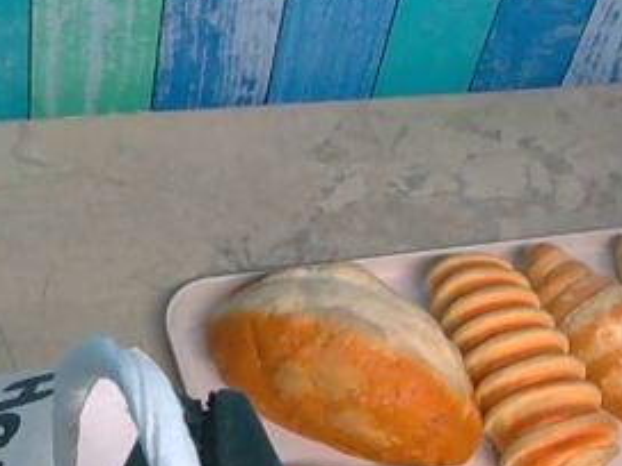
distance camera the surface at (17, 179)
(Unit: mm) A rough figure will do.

576 mm.

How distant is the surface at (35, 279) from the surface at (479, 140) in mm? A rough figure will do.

370 mm.

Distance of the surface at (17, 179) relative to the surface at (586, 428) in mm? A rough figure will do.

369 mm.

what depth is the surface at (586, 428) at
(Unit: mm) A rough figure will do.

484 mm.

